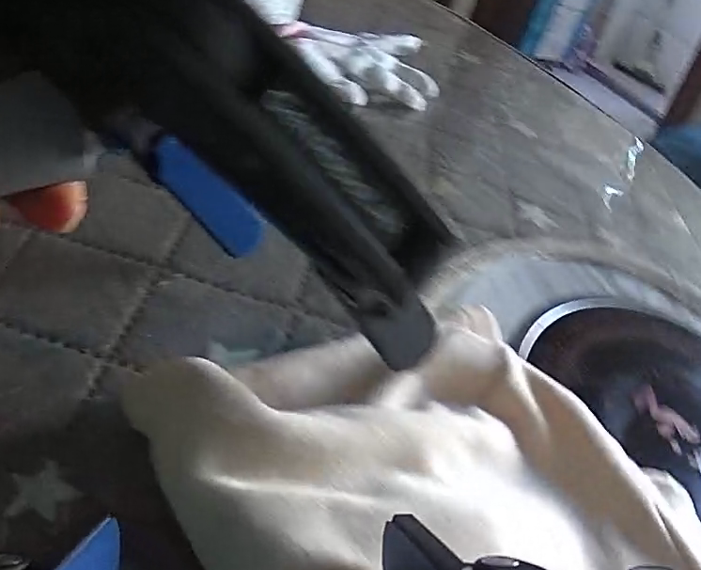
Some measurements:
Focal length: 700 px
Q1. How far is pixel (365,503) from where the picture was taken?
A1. Depth: 177 millimeters.

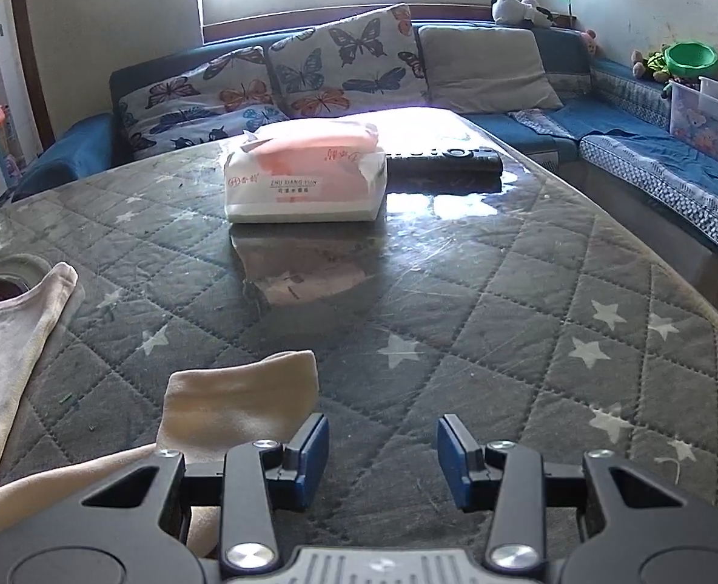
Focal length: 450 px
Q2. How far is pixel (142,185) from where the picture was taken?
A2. Depth: 464 millimeters.

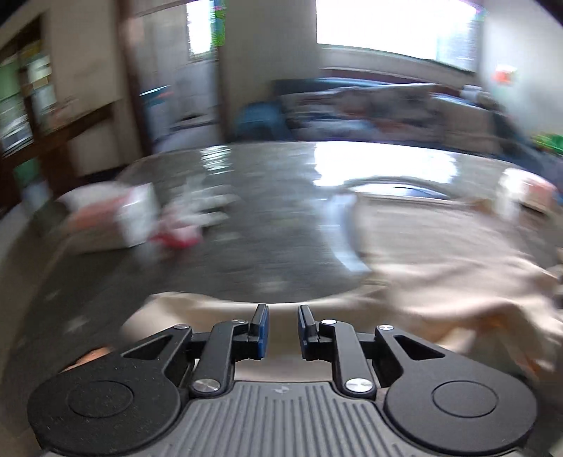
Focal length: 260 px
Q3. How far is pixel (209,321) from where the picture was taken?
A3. Depth: 219 millimeters.

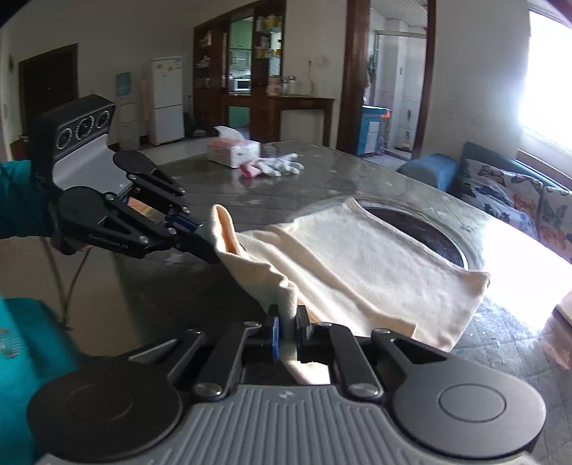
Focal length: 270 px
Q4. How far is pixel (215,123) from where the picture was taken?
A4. Depth: 3753 millimeters.

